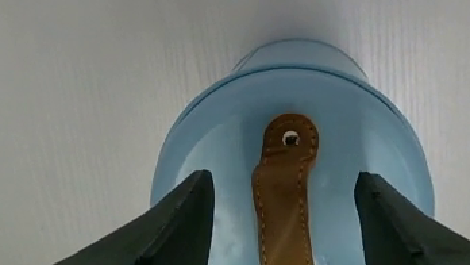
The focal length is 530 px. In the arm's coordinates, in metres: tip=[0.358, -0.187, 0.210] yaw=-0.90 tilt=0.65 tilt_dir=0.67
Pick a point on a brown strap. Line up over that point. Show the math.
Brown strap: at (289, 150)
Spot straight below the gripper: (290, 160)
Gap right in the image ≈ 0.000 m
Gap up in the image ≈ 0.003 m
Image right, in the arm's axes = (cos(yaw), sin(yaw)) = (cos(-0.90), sin(-0.90)) = (0.622, -0.783)
Image up, in the arm's axes = (-sin(yaw), cos(yaw)) = (0.783, 0.622)
Move = gap right × image right + gap up × image up = 0.000 × (0.622, -0.783) + 0.003 × (0.783, 0.622) = (0.002, 0.002) m
Goal = tip + move = (0.358, -0.187) + (0.002, 0.002) = (0.360, -0.185) m
Distance to move = √(0.002² + 0.002²) = 0.003 m
Already lined up (within 0.02 m)? 0.003 < 0.02, so yes
